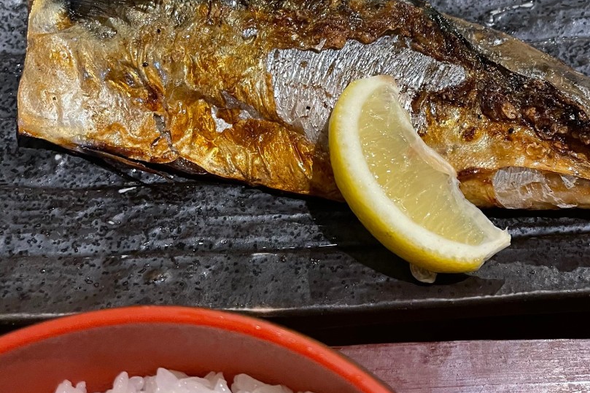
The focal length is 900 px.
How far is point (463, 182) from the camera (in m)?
0.23
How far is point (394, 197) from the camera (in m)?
0.22
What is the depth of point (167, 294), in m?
0.23
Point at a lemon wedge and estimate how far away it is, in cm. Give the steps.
Location: (404, 183)
Opposite edges: (340, 96), (470, 270)
Size in the image = √((470 - 340)² + (270 - 96)²) = 217 px
True size ≈ 5.4 cm
Depth = focal length × true size / size in the image = 900 × 5.4 / 217 = 22.4 cm
